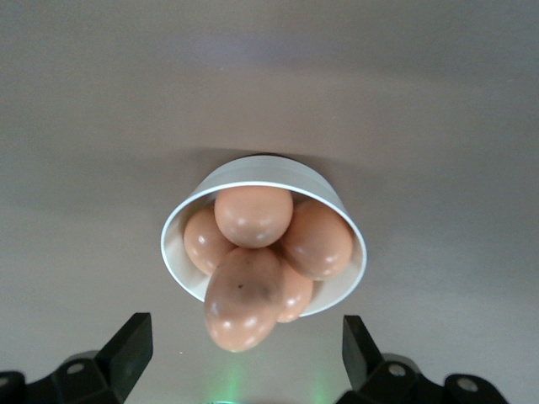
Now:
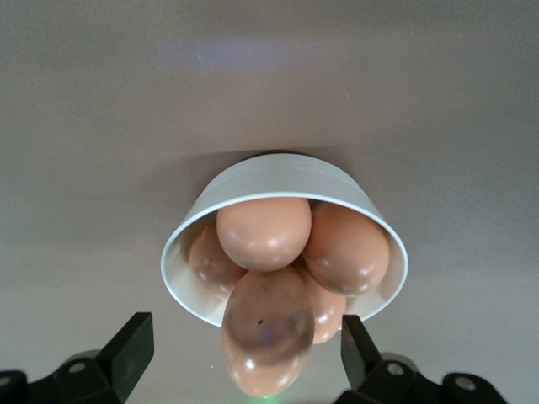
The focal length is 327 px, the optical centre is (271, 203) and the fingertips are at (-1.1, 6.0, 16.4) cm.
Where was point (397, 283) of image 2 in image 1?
[356, 276]
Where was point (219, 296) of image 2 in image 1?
[205, 271]
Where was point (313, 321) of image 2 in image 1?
[283, 299]
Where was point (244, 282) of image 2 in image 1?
[231, 256]
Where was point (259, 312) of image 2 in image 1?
[240, 279]
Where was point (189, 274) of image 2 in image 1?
[182, 250]
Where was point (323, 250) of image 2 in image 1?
[299, 238]
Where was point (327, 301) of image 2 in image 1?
[296, 285]
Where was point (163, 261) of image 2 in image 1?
[164, 231]
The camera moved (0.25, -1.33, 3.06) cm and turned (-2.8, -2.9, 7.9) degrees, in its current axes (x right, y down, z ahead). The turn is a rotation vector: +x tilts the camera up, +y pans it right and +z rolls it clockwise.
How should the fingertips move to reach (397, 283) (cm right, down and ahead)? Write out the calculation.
Same point in image 1: (356, 276)
Lens distortion: small
Without the rotation = (356, 276) rotated by (2.8, 2.9, -7.9) degrees = (381, 247)
Disparity in y = 247 - 283 = -36 px
Pixels from centre = 247 - 203 = 44 px
Depth = (focal length × move down - pixels from centre × move ahead) / disparity = (327 × (-1.33) - 44 × 3.06) / (-36) = (-434.91 - 134.64) / (-36) = -569.55 / (-36) = 15.8 cm
Right of the camera = (x - centre x) × depth / focal length = (397 - 271) × 15.8 / 327 = 6.1 cm
Down from the camera = (y - centre y) × depth / focal length = (283 - 203) × 15.8 / 327 = 3.9 cm
From the fingertips = (right, down, depth) - fingertips = (6.1, 3.9, 15.8) - (-1.1, 6.0, 16.4) = (7.2, -2.1, -0.6) cm
Between the fingers? no
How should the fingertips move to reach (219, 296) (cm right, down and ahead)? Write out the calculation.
Same point in image 1: (205, 271)
Lens distortion: small
Without the rotation = (205, 271) rotated by (2.8, 2.9, -7.9) degrees = (231, 261)
Disparity in y = 261 - 296 = -35 px
Pixels from centre = 261 - 203 = 58 px
Depth = (focal length × move down - pixels from centre × move ahead) / disparity = (327 × (-1.33) - 58 × 3.06) / (-35) = (-434.91 - 177.48) / (-35) = -612.39 / (-35) = 17.5 cm
Right of the camera = (x - centre x) × depth / focal length = (219 - 271) × 17.5 / 327 = -2.8 cm
Down from the camera = (y - centre y) × depth / focal length = (296 - 203) × 17.5 / 327 = 5.0 cm
From the fingertips = (right, down, depth) - fingertips = (-2.8, 5.0, 17.5) - (-1.1, 6.0, 16.4) = (-1.7, -1.0, 1.1) cm
Between the fingers? maybe
